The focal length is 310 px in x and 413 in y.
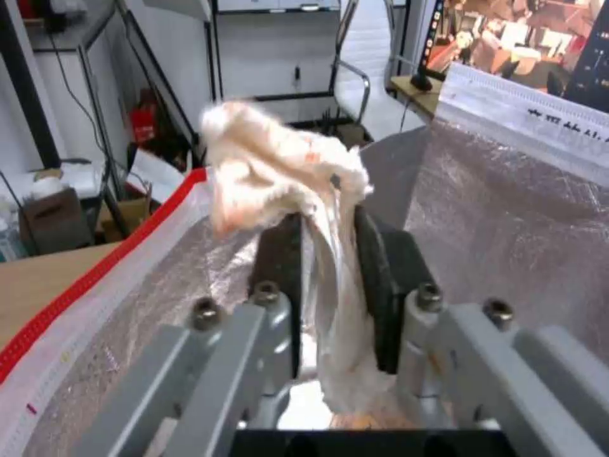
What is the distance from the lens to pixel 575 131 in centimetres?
21.7

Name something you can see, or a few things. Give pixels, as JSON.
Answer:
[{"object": "crumpled white napkin", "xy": [278, 158]}]

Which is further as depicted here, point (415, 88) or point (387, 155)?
point (415, 88)

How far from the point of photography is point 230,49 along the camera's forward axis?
8.329ft

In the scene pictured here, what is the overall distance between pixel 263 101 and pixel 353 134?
85.8 cm

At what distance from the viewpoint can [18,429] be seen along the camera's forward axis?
126 mm

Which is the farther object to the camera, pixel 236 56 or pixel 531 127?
pixel 236 56

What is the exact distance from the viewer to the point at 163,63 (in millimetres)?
2431

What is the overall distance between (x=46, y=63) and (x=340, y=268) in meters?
1.722

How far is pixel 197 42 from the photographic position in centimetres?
243.8

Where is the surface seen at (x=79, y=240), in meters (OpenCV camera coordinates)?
(-0.627, 0.028, 0.853)

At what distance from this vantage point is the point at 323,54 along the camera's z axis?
281.1 centimetres

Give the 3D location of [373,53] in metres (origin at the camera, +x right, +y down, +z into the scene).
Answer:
(0.497, -0.944, 2.229)

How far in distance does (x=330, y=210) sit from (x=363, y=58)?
229.3 centimetres

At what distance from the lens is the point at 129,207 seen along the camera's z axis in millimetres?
1478

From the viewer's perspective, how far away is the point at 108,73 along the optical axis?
1797 millimetres

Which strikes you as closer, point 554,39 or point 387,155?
point 387,155

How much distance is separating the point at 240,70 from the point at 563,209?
271.5 centimetres
